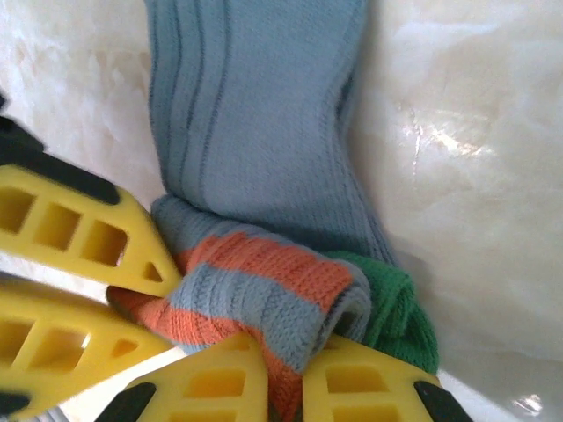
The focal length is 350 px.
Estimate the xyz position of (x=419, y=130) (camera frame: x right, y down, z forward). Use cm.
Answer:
(3.5, -2.1, 8.7)

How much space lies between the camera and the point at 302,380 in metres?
0.066

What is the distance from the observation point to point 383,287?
3.26 inches

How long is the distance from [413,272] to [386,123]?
0.133 ft

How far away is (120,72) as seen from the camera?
0.511 ft

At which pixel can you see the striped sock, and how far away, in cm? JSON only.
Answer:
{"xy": [255, 132], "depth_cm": 10.5}

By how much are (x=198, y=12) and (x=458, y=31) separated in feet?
0.260

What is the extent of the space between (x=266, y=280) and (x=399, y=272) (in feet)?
0.108

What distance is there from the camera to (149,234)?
0.097m

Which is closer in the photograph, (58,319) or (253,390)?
(253,390)

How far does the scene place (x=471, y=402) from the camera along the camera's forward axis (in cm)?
9.0

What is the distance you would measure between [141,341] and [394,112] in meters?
0.092

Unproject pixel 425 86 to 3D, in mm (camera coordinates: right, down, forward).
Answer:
(35, -31, 84)

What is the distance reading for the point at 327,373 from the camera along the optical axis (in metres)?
0.069

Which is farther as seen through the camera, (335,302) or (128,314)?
(128,314)

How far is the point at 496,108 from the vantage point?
7.6 cm

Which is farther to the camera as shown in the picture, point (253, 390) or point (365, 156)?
point (365, 156)

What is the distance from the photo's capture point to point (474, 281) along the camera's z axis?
8.5 cm
